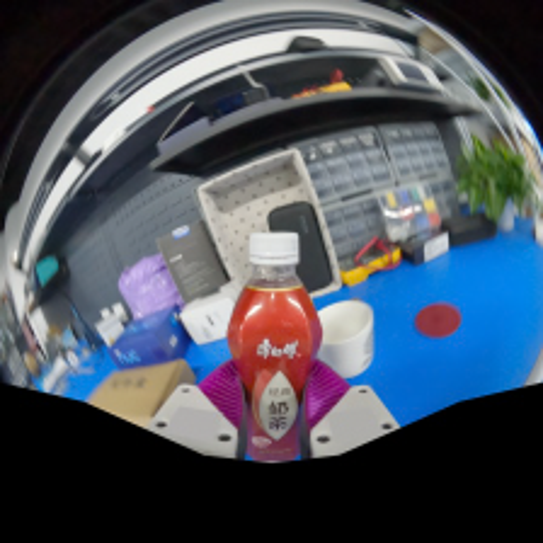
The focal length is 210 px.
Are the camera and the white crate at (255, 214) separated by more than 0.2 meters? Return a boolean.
true
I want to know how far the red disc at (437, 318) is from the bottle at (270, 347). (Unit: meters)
about 0.315 meters
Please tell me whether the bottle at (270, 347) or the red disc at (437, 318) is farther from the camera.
the red disc
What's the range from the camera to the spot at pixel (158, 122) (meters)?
about 0.469 meters
